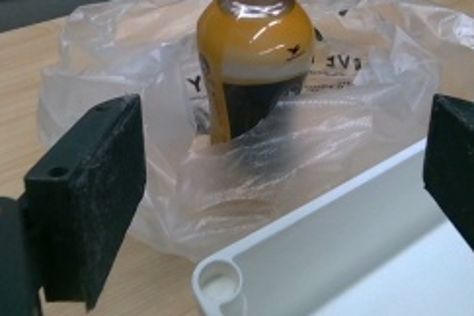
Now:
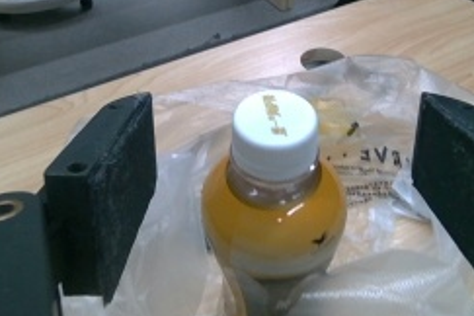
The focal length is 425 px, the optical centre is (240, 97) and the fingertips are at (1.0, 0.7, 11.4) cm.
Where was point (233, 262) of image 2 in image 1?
[223, 72]
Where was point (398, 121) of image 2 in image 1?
[360, 33]
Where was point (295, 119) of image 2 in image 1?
out of view
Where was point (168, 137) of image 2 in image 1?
[158, 34]
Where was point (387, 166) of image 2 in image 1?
[349, 71]
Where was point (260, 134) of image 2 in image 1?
out of view
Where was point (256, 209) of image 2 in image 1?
[244, 22]
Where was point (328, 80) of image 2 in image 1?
out of view
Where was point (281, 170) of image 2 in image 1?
out of view
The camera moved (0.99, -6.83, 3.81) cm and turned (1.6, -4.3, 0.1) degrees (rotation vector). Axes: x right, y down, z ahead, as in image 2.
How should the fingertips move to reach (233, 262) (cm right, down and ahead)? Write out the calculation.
Same point in image 1: (223, 72)
Lens distortion: small
Without the rotation = (223, 72) rotated by (-1.6, 4.3, -0.1) degrees = (255, 84)
Disparity in y = 84 − 262 = -178 px
Pixels from centre = 84 − 97 = -13 px
Depth = (focal length × move down − pixels from centre × move ahead) / disparity = (425 × (-6.83) − (-13) × 3.81) / (-178) = (-2902.75 − (-49.53)) / (-178) = -2853.22 / (-178) = 16.0 cm
Right of the camera = (x − centre x) × depth / focal length = (233 − 240) × 16.0 / 425 = -0.3 cm
Down from the camera = (y − centre y) × depth / focal length = (262 − 97) × 16.0 / 425 = 6.2 cm
From the fingertips = (right, down, depth) − fingertips = (-0.3, 6.2, 16.0) − (1.0, 0.7, 11.4) = (-1.3, 5.5, 4.6) cm
Between the fingers? no
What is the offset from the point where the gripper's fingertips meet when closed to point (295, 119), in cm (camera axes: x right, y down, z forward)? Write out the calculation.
Same point in image 1: out of view, so can't triangulate
Depth by eye ≈ 14.3 cm
Right of the camera = (x − centre x) × depth / focal length = (295 − 240) × 14.3 / 425 = 1.9 cm
Down from the camera = (y − centre y) × depth / focal length = (119 − 97) × 14.3 / 425 = 0.7 cm
From the fingertips = (right, down, depth) − fingertips = (1.9, 0.7, 14.3) − (1.0, 0.7, 11.4) = (0.9, 0.0, 2.9) cm
Between the fingers? no
